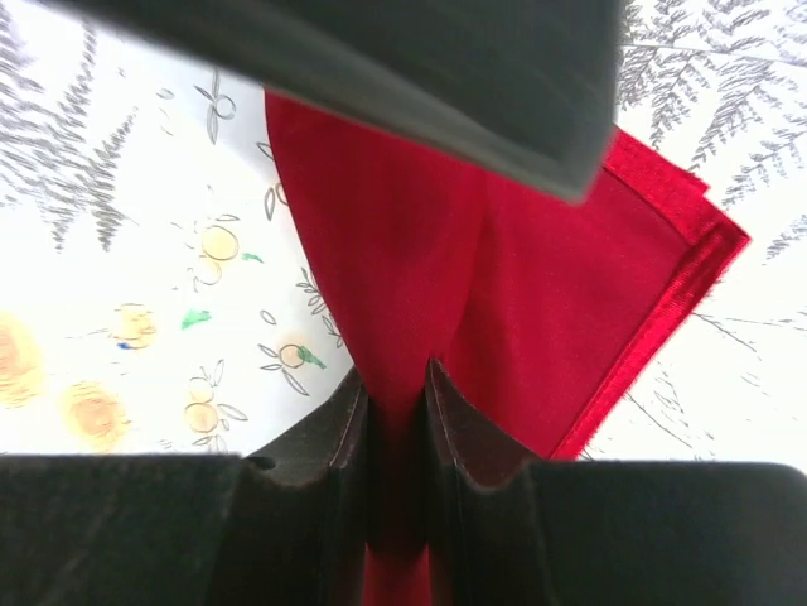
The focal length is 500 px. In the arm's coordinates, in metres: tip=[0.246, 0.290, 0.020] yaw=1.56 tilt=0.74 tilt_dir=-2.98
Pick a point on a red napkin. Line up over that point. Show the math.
Red napkin: pixel (545, 299)
Going straight down, the gripper lands at: (399, 372)
Error right in the picture ≈ 0.043 m
Error up in the picture ≈ 0.021 m
Picture right, in the arm's axes = (cos(yaw), sin(yaw)) = (cos(1.56), sin(1.56)) = (0.011, 1.000)
Picture up, in the arm's axes = (-sin(yaw), cos(yaw)) = (-1.000, 0.011)
Move = error right × picture right + error up × picture up = 0.043 × (0.011, 1.000) + 0.021 × (-1.000, 0.011) = (-0.021, 0.043) m
New position = tip + move = (0.246, 0.290) + (-0.021, 0.043) = (0.225, 0.333) m
Distance to move = √((-0.021)² + 0.043²) = 0.048 m
Lined up before the move (within 0.02 m)? 0.048 ≥ 0.02, so no
